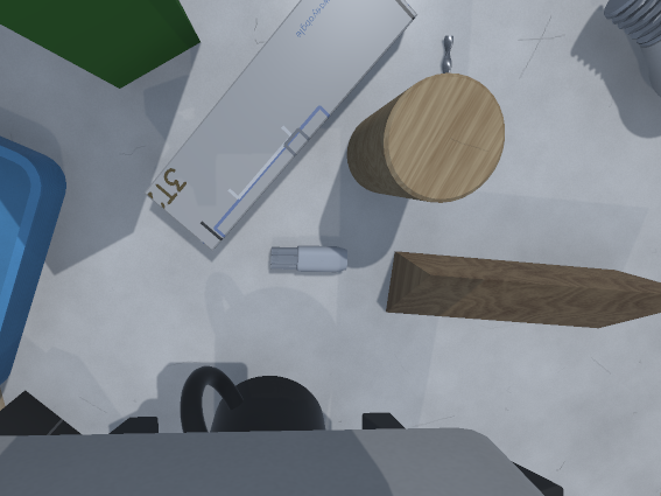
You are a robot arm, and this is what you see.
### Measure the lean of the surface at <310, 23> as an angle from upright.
90°

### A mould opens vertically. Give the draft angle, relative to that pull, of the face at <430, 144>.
90°

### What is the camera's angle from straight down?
12°

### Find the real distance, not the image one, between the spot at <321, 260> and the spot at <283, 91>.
3.5 inches

